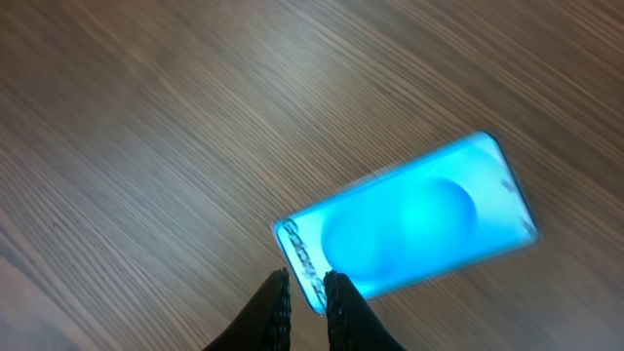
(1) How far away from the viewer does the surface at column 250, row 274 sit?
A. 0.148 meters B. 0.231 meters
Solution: B.
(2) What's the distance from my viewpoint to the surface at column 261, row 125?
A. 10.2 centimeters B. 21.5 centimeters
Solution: B.
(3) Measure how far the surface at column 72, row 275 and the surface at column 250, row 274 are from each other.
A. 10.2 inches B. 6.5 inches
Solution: B.
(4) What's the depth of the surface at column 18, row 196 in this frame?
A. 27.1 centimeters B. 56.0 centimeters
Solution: A.
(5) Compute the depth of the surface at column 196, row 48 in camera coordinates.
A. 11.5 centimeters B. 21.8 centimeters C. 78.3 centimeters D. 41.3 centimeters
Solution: B.
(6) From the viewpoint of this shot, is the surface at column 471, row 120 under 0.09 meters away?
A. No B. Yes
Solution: A.
